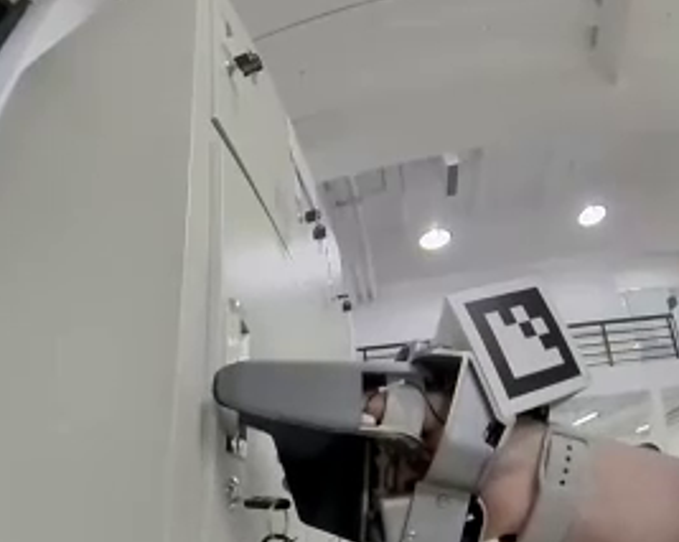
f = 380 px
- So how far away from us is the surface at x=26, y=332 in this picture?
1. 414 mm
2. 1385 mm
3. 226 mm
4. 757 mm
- 3. 226 mm
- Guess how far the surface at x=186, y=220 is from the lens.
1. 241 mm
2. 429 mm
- 1. 241 mm
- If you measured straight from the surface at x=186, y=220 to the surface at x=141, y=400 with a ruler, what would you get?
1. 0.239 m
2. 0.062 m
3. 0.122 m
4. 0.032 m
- 3. 0.122 m
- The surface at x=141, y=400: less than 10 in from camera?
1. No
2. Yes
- 2. Yes
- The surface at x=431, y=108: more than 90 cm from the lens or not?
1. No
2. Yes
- 2. Yes
